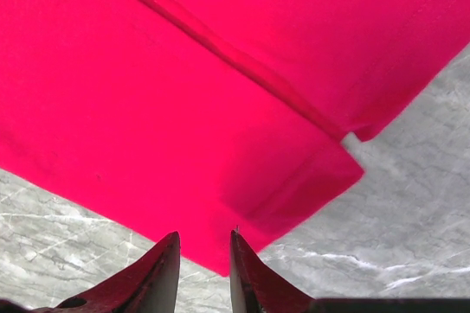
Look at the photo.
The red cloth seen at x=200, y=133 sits 161 millimeters from the camera.
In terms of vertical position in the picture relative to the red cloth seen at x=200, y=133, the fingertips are further down.
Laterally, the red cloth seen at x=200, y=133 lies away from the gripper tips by 2 millimeters to the left.
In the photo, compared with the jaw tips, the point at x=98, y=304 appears lower.
